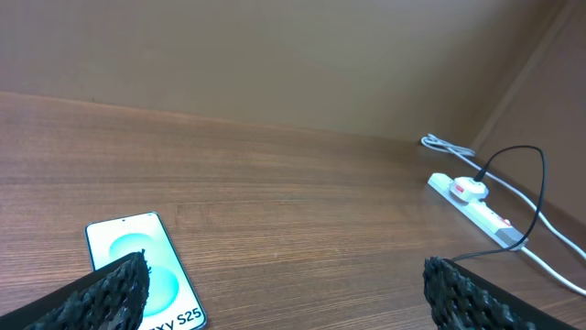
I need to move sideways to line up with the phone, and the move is 170 mm to the left.
